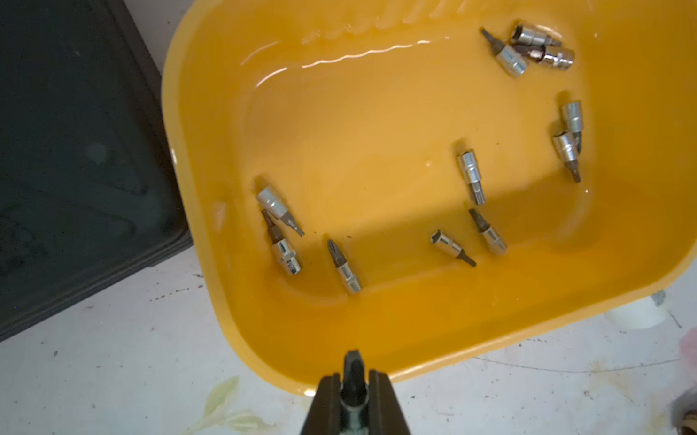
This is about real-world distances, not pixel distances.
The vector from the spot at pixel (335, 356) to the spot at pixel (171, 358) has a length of 10 centimetres.
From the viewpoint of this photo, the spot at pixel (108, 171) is 11 centimetres away.
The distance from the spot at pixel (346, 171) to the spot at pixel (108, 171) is 11 centimetres.
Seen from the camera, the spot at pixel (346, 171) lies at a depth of 19 centimetres.
